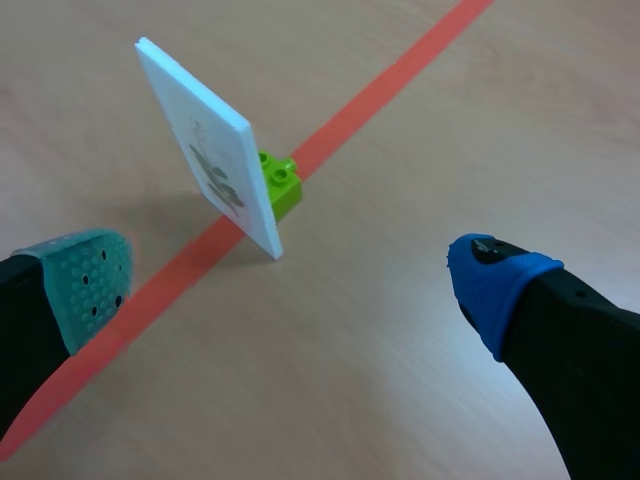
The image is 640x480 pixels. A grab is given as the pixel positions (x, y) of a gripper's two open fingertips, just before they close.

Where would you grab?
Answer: [[151, 95], [273, 187]]

